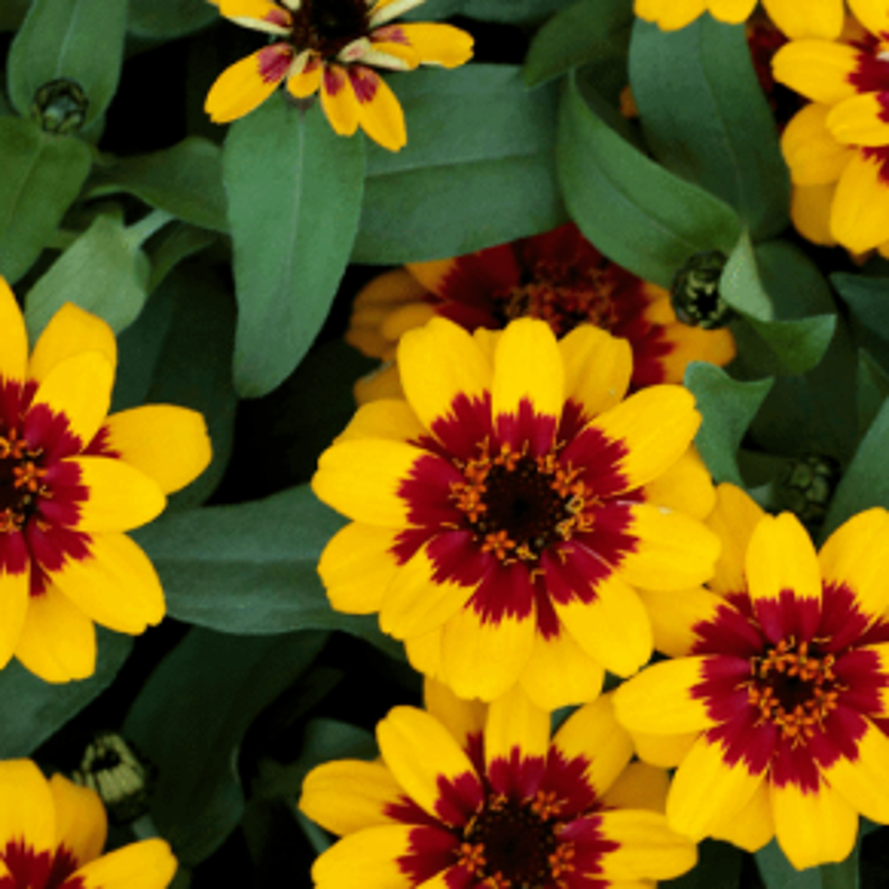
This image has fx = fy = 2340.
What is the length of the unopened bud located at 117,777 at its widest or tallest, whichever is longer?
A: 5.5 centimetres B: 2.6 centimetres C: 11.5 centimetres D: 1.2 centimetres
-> D
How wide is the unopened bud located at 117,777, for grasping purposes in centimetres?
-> 0.9 centimetres
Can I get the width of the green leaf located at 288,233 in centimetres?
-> 1.7 centimetres
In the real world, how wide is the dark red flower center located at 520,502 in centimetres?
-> 1.8 centimetres
